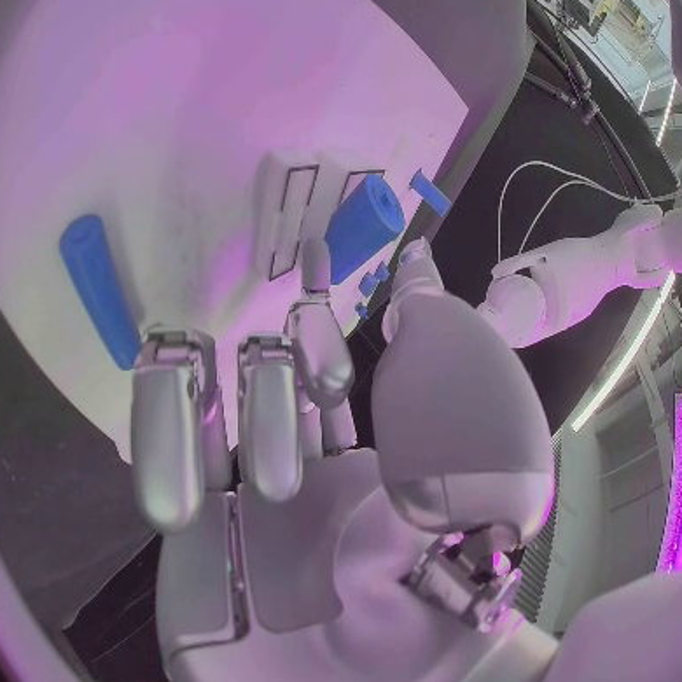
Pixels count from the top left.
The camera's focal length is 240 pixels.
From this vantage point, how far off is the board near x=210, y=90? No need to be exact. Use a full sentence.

In this image, the depth of the board near x=210, y=90 is roughly 0.05 m.

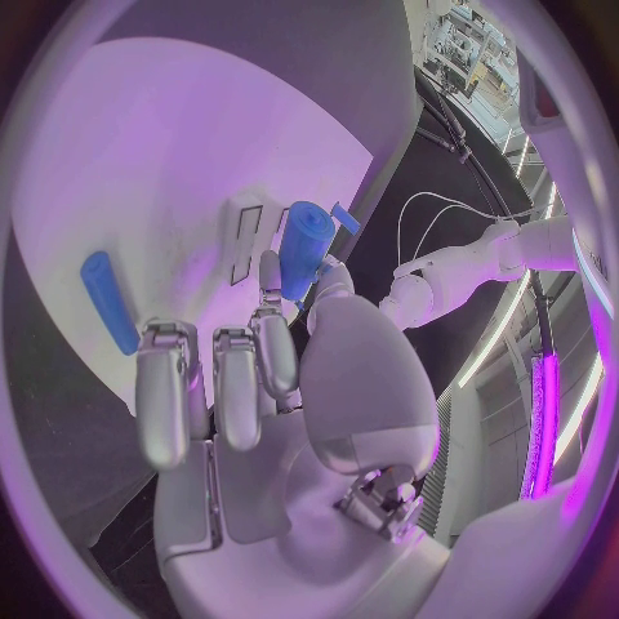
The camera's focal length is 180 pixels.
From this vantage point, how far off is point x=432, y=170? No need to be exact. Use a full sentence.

In this image, the depth of point x=432, y=170 is roughly 0.45 m.

